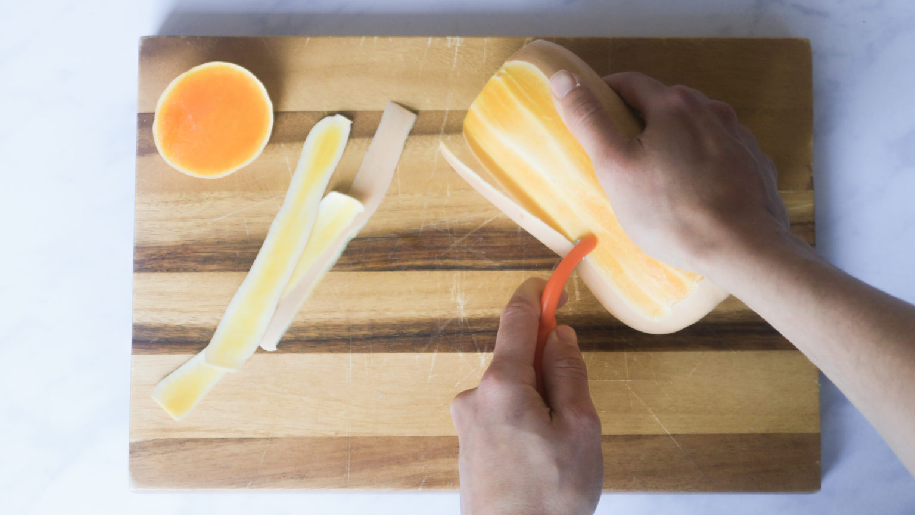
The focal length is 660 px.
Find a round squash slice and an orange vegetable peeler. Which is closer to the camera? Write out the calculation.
Round squash slice: pixel (212, 120), depth: about 45.2 cm
Orange vegetable peeler: pixel (554, 301), depth: about 40.8 cm
Comparison: 40.8 < 45.2
Answer: orange vegetable peeler
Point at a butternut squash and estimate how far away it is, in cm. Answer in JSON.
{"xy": [571, 189], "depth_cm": 41.3}
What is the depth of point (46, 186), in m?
0.493
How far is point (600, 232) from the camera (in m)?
0.417
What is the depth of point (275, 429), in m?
0.459
